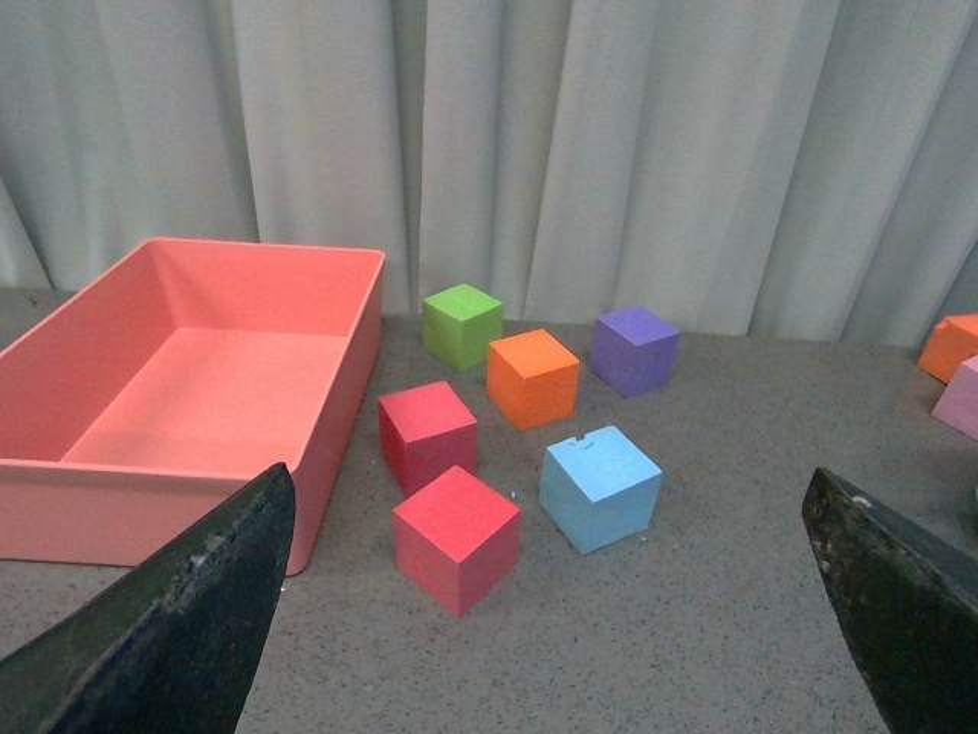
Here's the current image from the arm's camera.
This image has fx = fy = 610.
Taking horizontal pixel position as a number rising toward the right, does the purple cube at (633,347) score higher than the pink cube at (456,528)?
Yes.
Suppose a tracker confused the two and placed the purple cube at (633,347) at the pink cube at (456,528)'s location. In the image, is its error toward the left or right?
Left.
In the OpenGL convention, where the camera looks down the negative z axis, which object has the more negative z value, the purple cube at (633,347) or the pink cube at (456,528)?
The purple cube.
